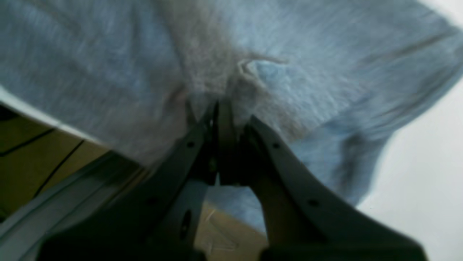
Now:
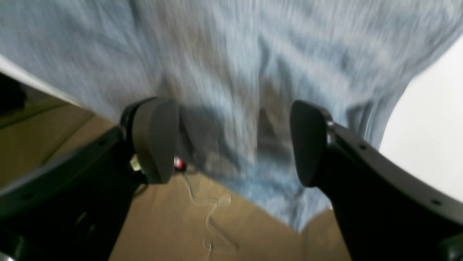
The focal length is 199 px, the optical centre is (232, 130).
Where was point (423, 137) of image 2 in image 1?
[409, 172]
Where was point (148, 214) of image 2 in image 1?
hidden
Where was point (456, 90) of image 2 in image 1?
[441, 130]
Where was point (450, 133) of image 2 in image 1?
[435, 170]
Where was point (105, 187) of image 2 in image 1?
on the gripper
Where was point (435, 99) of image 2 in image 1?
[421, 138]
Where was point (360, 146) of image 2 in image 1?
on the gripper
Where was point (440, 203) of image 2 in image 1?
on the gripper
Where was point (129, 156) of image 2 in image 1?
on the gripper
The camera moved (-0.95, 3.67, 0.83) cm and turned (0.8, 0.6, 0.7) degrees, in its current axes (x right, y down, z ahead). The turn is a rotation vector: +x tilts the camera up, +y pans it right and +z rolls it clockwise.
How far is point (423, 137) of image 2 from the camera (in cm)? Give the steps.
Match in image 1: (409, 172)
Lens distortion: small
Corrected for the turn = (409, 172) rotated by (-0.8, -0.6, -0.7) degrees = (406, 172)
Shift in y = 172 - 137 = 35 px
Pixels from centre = 172 - 130 = 42 px
Depth = (focal length * move down - pixels from centre * move ahead) / shift = (199 * 3.67 - 42 * 0.83) / 35 = (730.33 - 34.86) / 35 = 695.47 / 35 = 19.9 cm
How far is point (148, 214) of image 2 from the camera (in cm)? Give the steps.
Match in image 1: hidden, so can't triangulate
Estimated depth ~ 113.2 cm
